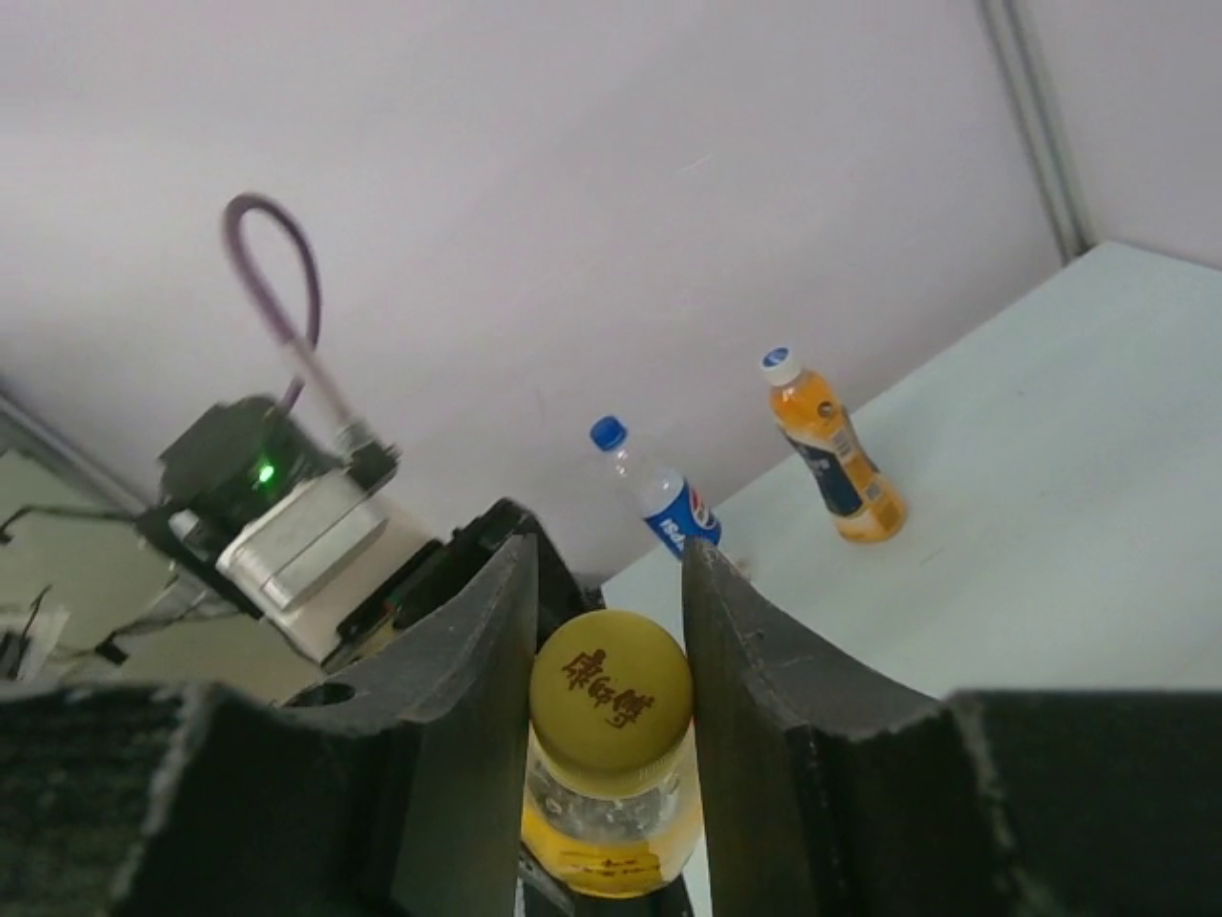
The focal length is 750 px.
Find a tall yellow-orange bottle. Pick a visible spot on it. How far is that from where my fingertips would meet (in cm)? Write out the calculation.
Where the fingertips would meet: pixel (613, 548), depth ≈ 14.9 cm
Tall yellow-orange bottle: pixel (863, 501), depth ≈ 68.0 cm
Forward = object depth - fingertip depth = 68.0 - 14.9 = 53.1 cm
Right of the fingertips ≈ 22.4 cm
Down from the fingertips ≈ 1.8 cm
Straight-line distance = √(forward² + right² + down²) = √(53.1² + 22.4² + 1.8²) = 57.7 cm
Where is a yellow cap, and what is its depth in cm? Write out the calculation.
Position in the image: (613, 677)
Edges: (611, 610), (611, 793)
Size in pixels = 793 - 610 = 183 px
Physical size ≈ 3.0 cm
Depth = focal length · physical size / size in pixels = 750 · 3.0 / 183 = 12.3 cm
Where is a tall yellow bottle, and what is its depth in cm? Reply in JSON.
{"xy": [613, 822], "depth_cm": 14.7}
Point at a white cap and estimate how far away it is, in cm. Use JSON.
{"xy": [778, 363], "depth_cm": 62.0}
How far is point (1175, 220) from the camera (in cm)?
72.3
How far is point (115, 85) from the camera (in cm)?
64.0
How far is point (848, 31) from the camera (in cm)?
73.1
